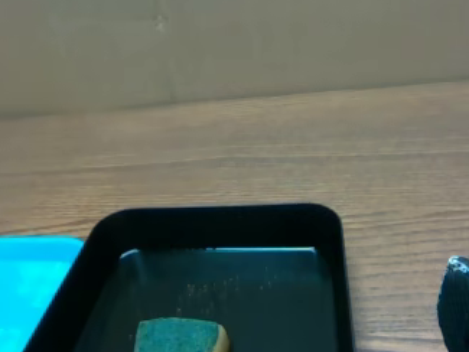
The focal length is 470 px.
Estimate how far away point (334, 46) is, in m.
0.60
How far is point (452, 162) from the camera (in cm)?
43.2
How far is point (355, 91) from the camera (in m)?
0.60
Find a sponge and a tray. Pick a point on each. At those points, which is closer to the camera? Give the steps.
Sponge: at (182, 344), depth: about 26.3 cm
Tray: at (237, 267), depth: about 35.0 cm
Compare the depths: 26.3 < 35.0
Closer: sponge
